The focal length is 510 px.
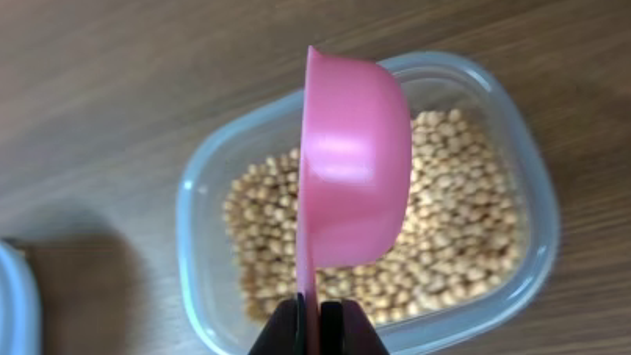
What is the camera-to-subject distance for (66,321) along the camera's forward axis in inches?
13.77

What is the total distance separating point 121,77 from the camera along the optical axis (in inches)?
15.53

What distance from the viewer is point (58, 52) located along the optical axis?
1.424ft

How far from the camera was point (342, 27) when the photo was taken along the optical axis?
326 mm

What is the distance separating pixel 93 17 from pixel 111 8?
0.067 feet

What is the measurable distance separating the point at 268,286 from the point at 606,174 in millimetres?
173

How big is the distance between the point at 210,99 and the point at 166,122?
38 mm

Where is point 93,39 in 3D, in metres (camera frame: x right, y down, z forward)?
(-0.188, -0.116, 0.421)

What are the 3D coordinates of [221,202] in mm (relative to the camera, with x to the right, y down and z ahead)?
(-48, 12, 263)

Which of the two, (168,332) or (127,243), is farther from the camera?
(127,243)

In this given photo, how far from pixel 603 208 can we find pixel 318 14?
0.207m

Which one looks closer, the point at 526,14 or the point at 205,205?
the point at 205,205

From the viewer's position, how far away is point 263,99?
33.6cm

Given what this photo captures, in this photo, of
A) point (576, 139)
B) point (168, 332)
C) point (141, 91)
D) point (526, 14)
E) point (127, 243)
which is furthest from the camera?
point (141, 91)

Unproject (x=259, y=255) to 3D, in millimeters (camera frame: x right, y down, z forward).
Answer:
(-28, 39, 260)

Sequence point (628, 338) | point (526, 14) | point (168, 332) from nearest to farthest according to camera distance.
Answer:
point (628, 338)
point (526, 14)
point (168, 332)

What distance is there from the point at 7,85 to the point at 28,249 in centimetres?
16.5

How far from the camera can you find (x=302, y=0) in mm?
345

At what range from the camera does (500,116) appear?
0.200 m

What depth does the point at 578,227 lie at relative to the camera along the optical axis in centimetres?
24.3

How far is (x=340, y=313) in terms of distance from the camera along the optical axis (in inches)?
3.42

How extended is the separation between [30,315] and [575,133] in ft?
1.152

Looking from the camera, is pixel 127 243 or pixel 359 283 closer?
pixel 359 283
